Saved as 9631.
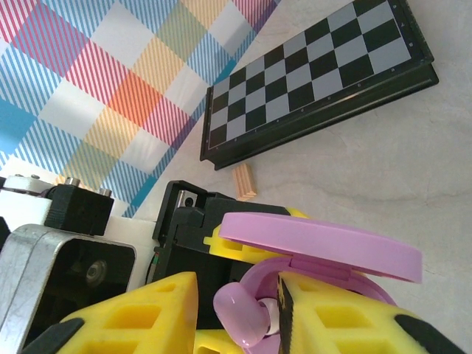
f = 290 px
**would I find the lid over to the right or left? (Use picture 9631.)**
Right.

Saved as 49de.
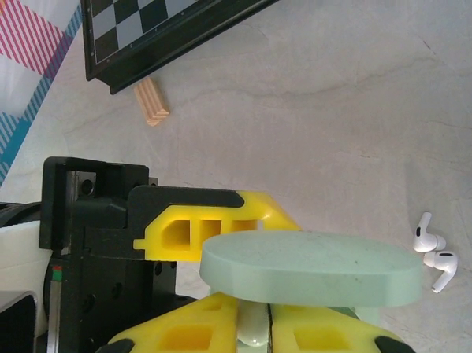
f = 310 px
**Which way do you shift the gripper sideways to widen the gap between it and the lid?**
Left.

